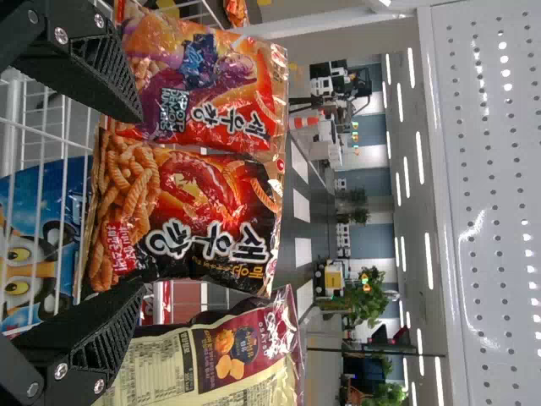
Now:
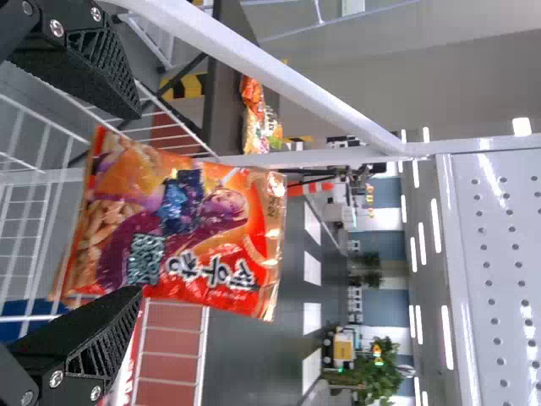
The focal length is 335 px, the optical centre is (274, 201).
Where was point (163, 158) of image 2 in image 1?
[179, 24]
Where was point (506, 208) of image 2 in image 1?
[474, 48]
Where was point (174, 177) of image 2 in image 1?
[191, 39]
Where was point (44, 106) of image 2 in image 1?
hidden
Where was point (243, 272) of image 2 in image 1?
[256, 122]
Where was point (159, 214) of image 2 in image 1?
[181, 71]
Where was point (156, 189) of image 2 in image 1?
[176, 50]
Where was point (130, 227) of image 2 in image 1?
[158, 82]
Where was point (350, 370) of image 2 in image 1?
[340, 297]
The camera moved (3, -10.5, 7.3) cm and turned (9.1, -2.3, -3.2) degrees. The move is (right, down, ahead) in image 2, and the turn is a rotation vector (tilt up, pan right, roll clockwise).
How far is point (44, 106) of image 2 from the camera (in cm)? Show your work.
In image 1: hidden, so can't triangulate
Estimated depth ≈ 135.2 cm
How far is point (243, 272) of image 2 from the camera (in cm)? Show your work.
In image 1: (256, 122)
Lens distortion: small
Corrected for the turn = (256, 122) rotated by (-9.1, 2.3, 3.2) degrees = (273, 176)
Shift in y = 176 − 272 = -96 px
Pixels from centre = 176 − 201 = -25 px
Depth = (focal length × move down − pixels from centre × move ahead) / shift = (335 × (-10.5) − (-25) × 7.3) / (-96) = (-3517.5 − (-182.5)) / (-96) = -3335 / (-96) = 34.7 cm
